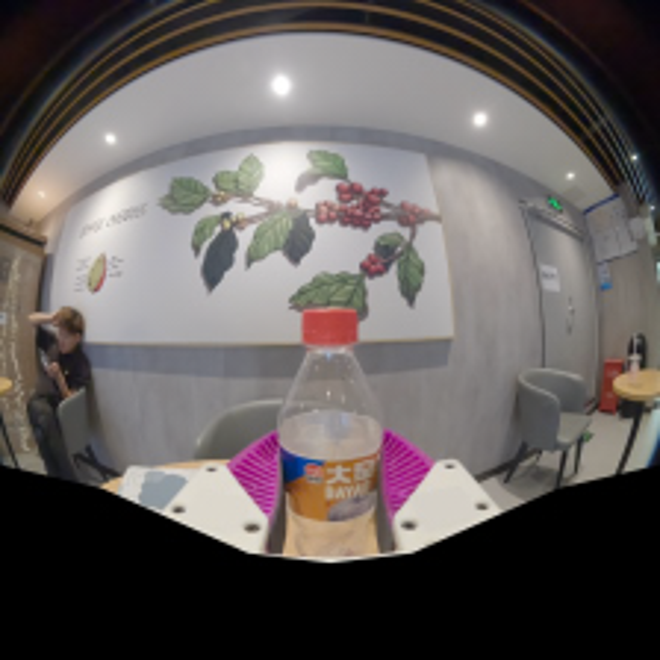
Q: Let me check the distance from the spot at pixel x=151, y=384 to the spot at pixel x=534, y=366. [centimeters] No need to be exact. Say it as you would aloud.
A: Two hundred fifty-two centimetres.
Q: Straight-line distance, the spot at pixel x=287, y=346 to the spot at pixel x=522, y=231? [centimeters] No need to be exact. Say it as you would aloud.
A: One hundred eighty-nine centimetres.
Q: From where this photo was taken, how far away is the spot at pixel x=408, y=201? [centimeters] No need to be exact. Say it as you would aloud.
A: One hundred thirty-one centimetres.
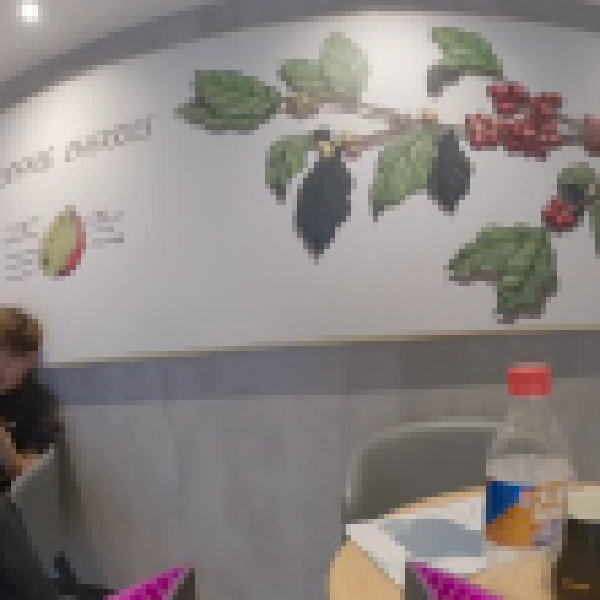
Q: Let me check the distance from the spot at pixel x=418, y=110 to the spot at pixel x=467, y=262. [centimeters] No need to be exact. Say it as you would aloud.
A: Fifty-four centimetres.
Q: Straight-line distance, the spot at pixel x=8, y=521 to the spot at pixel x=24, y=159? [centimeters] No need to be exact. Say it as you would aloud.
A: One hundred forty-three centimetres.
Q: From where this photo was taken, how far away is the spot at pixel x=364, y=527? [centimeters] No need to be exact. Say it as you would aloud.
A: Sixty-three centimetres.
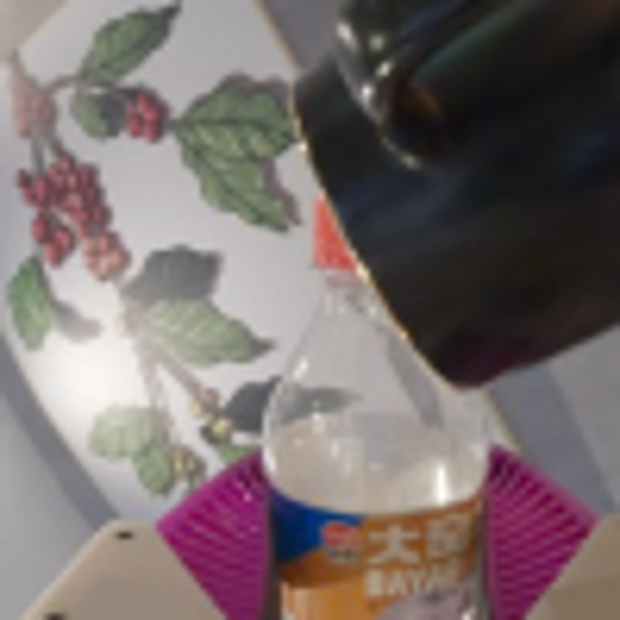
Q: Let me check the distance from the spot at pixel x=573, y=360 to the spot at pixel x=541, y=40. [centimeters] No need to be exact. Say it as you would aloud.
A: One hundred thirty-one centimetres.
Q: Straight-line distance, the spot at pixel x=165, y=59 to the spot at pixel x=134, y=316? [centimeters] No need to be exact. Say it as you would aloud.
A: Sixty-six centimetres.
Q: From where this photo was taken, how far away is the spot at pixel x=103, y=72? [centimeters] No need to be exact. Say it as you would aloud.
A: One hundred twenty-six centimetres.
